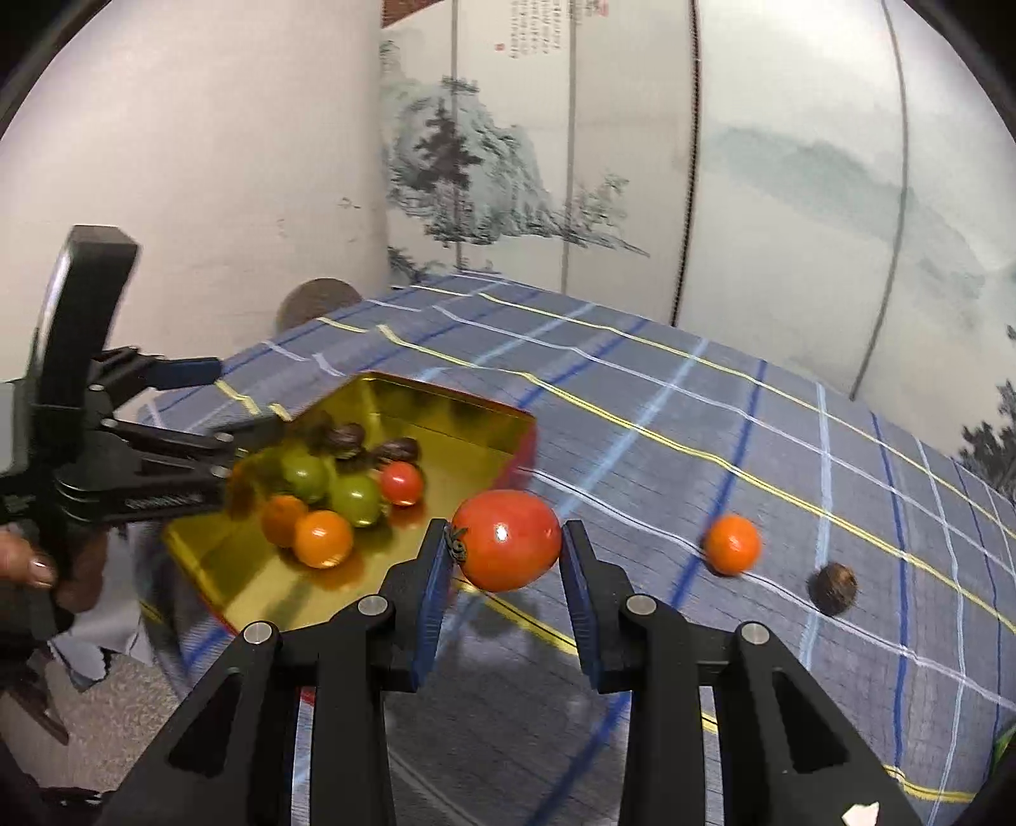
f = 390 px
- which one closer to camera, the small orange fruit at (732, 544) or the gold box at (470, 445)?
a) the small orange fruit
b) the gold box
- a)
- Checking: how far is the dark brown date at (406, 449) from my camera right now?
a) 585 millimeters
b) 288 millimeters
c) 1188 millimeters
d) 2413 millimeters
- b)
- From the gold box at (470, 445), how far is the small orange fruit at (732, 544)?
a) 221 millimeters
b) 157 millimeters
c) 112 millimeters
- a)
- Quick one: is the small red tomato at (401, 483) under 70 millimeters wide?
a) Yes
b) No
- a)
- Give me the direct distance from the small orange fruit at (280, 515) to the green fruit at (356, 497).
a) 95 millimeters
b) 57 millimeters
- b)
